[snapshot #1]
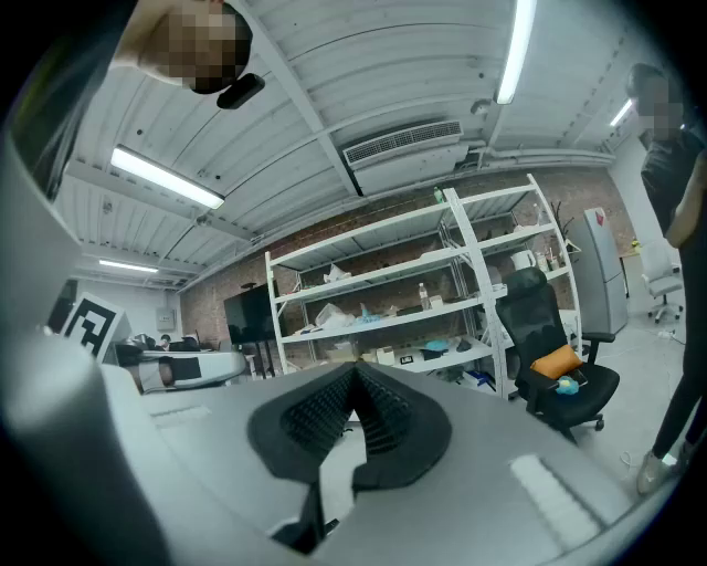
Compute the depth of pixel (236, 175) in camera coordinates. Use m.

1.48 meters

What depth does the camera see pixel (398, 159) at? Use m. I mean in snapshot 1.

1.45 meters

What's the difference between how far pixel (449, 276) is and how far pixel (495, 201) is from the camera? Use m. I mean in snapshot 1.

0.48 meters

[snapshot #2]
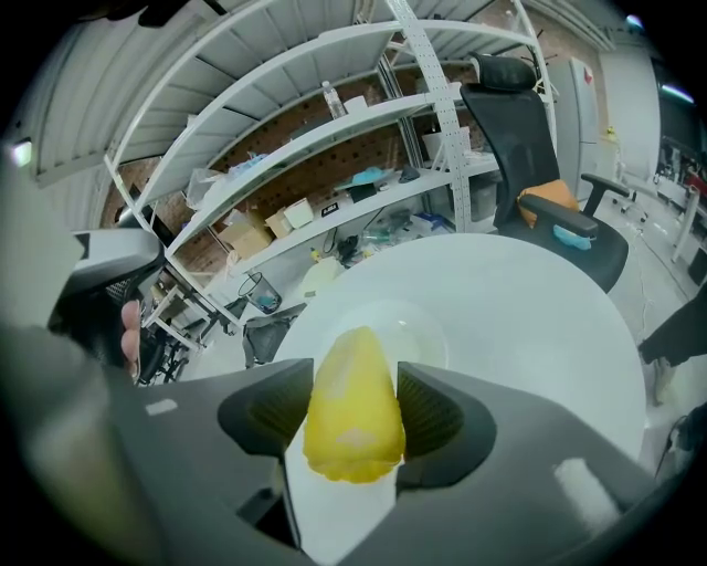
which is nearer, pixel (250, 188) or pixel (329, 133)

pixel (329, 133)

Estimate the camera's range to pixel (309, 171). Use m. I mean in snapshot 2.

1.17 meters

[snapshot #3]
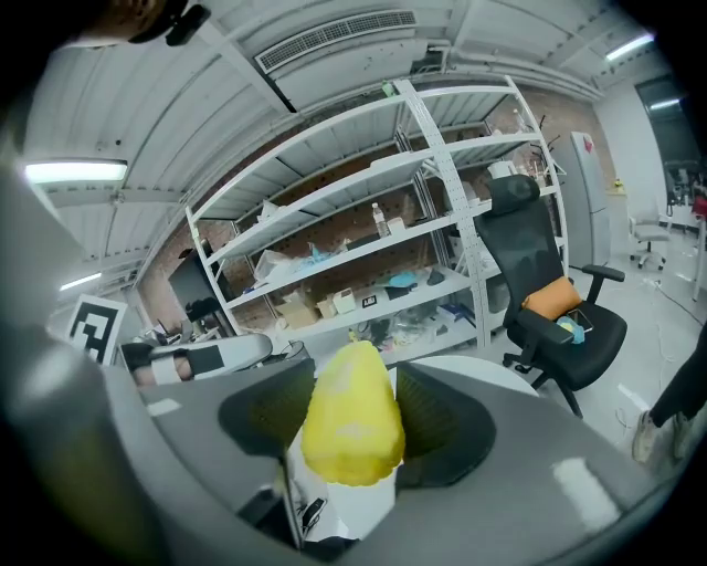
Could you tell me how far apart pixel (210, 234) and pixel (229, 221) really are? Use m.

0.43 meters

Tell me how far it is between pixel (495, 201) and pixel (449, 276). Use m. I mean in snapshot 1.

0.91 meters

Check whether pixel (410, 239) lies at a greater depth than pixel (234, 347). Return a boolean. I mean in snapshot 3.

true

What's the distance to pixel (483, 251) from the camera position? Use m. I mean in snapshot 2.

0.23 meters

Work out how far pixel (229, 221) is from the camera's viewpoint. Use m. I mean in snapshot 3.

1.66 meters

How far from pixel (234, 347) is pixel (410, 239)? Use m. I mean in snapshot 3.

1.58 meters

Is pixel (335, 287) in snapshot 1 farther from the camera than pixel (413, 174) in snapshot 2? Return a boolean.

true

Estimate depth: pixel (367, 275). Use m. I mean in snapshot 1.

1.36 meters

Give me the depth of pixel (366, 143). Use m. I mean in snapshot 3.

1.17 meters

